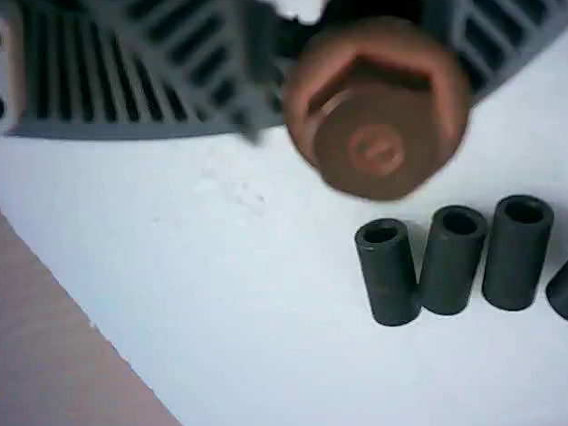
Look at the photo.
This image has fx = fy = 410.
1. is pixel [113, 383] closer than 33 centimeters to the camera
Yes
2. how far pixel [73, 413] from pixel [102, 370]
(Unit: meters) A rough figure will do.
Just about 0.02 meters.
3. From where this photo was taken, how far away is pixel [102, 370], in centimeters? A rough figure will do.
Roughly 20 centimeters from the viewpoint.
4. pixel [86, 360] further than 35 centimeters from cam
No
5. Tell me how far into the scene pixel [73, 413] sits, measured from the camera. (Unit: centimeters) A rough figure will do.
The depth is 19 centimeters.
